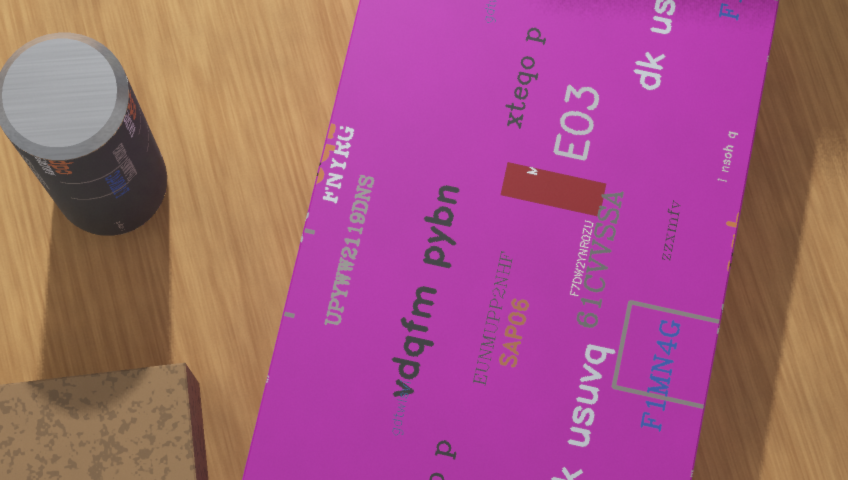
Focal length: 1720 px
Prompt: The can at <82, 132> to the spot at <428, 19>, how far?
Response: 6.9 inches.

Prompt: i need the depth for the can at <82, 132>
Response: 26.5 inches.

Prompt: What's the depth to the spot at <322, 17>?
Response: 32.6 inches.

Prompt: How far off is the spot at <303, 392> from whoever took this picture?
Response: 28.7 inches.

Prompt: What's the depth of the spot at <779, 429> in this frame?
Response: 31.0 inches.

